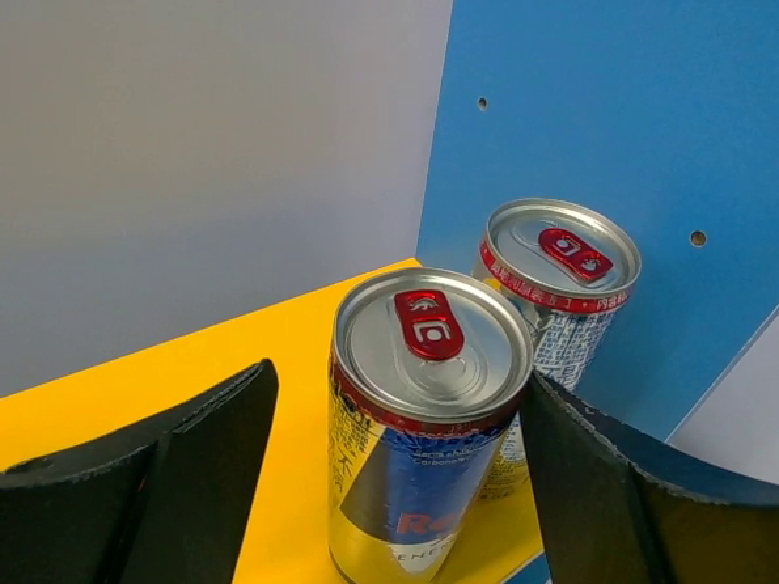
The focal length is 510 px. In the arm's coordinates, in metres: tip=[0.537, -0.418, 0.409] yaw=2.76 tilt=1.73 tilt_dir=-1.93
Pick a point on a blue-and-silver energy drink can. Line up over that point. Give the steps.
Blue-and-silver energy drink can: at (419, 447)
Where the gripper would land: (396, 378)
Error right in the picture ≈ 0.005 m
Error up in the picture ≈ -0.031 m
Picture right, in the arm's axes = (cos(yaw), sin(yaw)) = (cos(2.76), sin(2.76)) = (-0.928, 0.372)
Picture up, in the arm's axes = (-sin(yaw), cos(yaw)) = (-0.372, -0.928)
Move = error right * picture right + error up * picture up = 0.005 * (-0.928, 0.372) + (-0.031) * (-0.372, -0.928) = (0.007, 0.031) m
Goal = tip + move = (0.537, -0.418) + (0.007, 0.031) = (0.544, -0.387) m
Distance to move = sqrt(0.007^2 + 0.031^2) = 0.032 m
Lined up already (within 0.02 m)? 0.032 >= 0.02, so no
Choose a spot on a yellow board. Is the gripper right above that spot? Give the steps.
Yellow board: at (197, 380)
Where the gripper would land: (396, 378)
Error right in the picture ≈ -0.097 m
Error up in the picture ≈ 0.076 m
Picture right, in the arm's axes = (cos(yaw), sin(yaw)) = (cos(2.76), sin(2.76)) = (-0.928, 0.372)
Picture up, in the arm's axes = (-sin(yaw), cos(yaw)) = (-0.372, -0.928)
Move = error right * picture right + error up * picture up = -0.097 * (-0.928, 0.372) + 0.076 * (-0.372, -0.928) = (0.062, -0.107) m
Goal = tip + move = (0.537, -0.418) + (0.062, -0.107) = (0.599, -0.525) m
Distance to move = sqrt(0.062^2 + (-0.107)^2) = 0.124 m
Lined up (within 0.02 m)? 0.124 >= 0.02, so no
